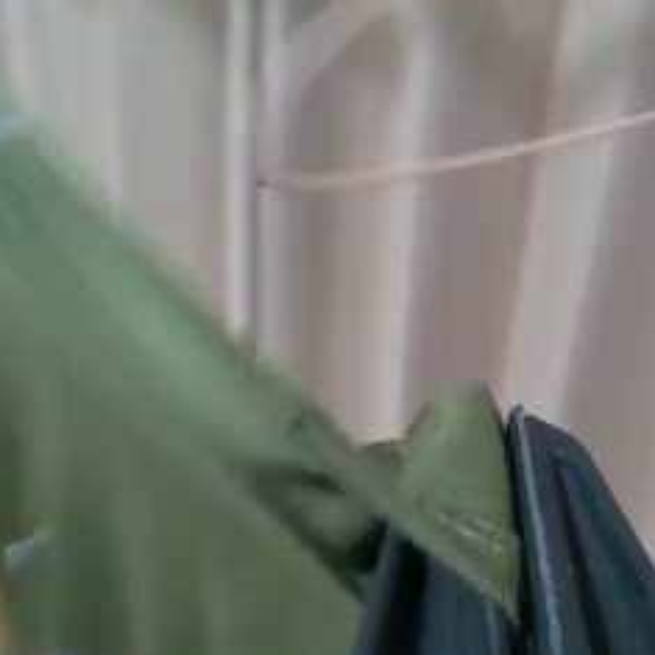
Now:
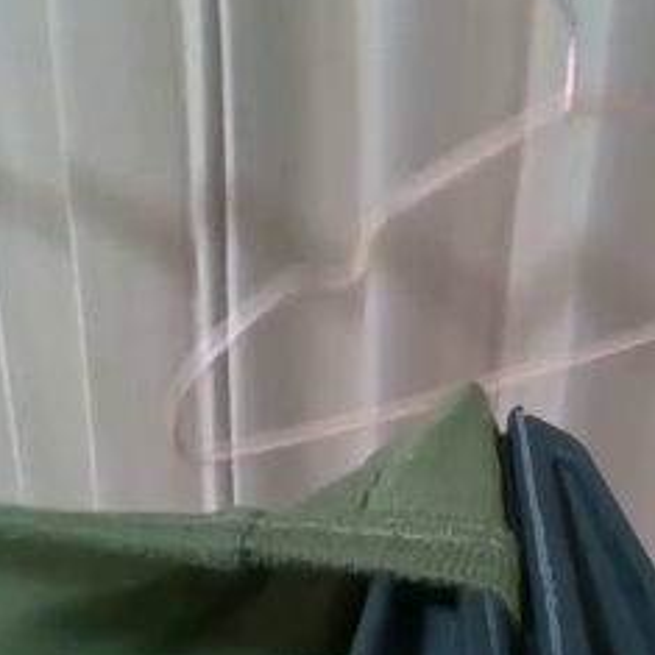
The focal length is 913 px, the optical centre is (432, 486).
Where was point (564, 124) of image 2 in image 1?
out of view
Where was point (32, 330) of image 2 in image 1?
[59, 85]
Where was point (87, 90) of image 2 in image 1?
out of view
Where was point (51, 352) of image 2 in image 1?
[79, 111]
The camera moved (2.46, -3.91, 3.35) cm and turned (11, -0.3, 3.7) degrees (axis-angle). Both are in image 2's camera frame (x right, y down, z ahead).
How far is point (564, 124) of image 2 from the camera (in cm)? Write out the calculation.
In image 1: out of view, so can't triangulate
Depth by eye: about 65.5 cm
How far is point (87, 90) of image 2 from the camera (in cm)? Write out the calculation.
In image 1: out of view, so can't triangulate
Depth by eye: about 79.4 cm
